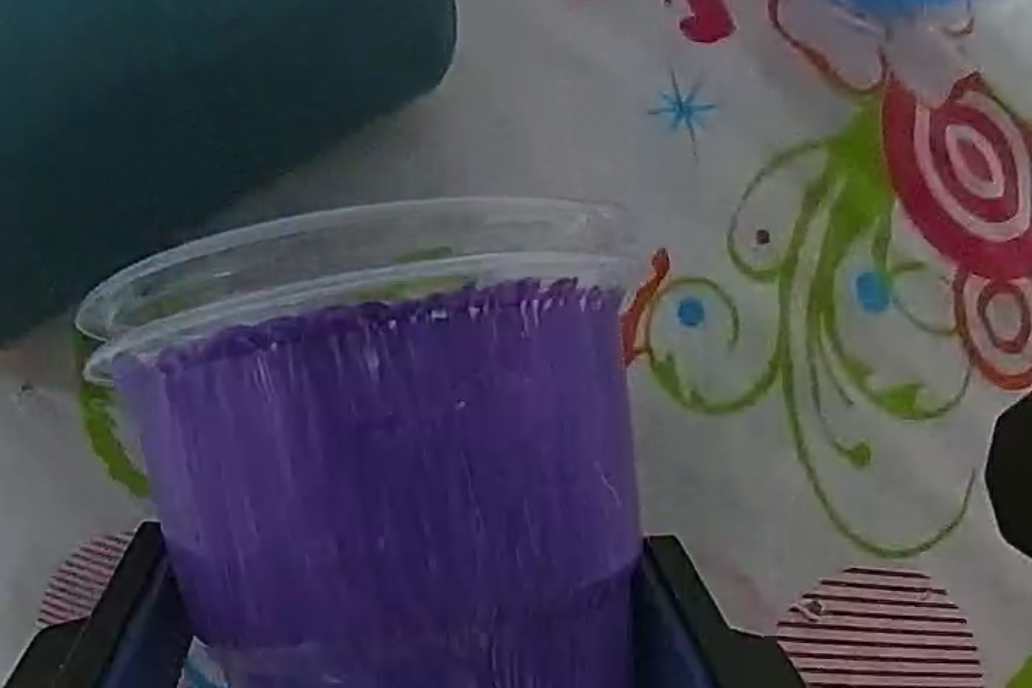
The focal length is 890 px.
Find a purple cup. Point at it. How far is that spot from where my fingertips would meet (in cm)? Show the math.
Where the fingertips would meet: pixel (398, 544), depth ~ 13.1 cm
Purple cup: pixel (380, 404), depth ~ 8.9 cm
Ahead = object depth - fingertip depth = 8.9 - 13.1 = -4.2 cm
Right of the fingertips ~ -0.2 cm
Down from the fingertips ~ -2.5 cm
Straight-line distance = sqrt(ahead**2 + right**2 + down**2) = sqrt((-4.2)**2 + (-0.2)**2 + (-2.5)**2) = 4.9 cm
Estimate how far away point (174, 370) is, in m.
0.10
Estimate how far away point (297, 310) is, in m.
0.09
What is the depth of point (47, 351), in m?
0.16
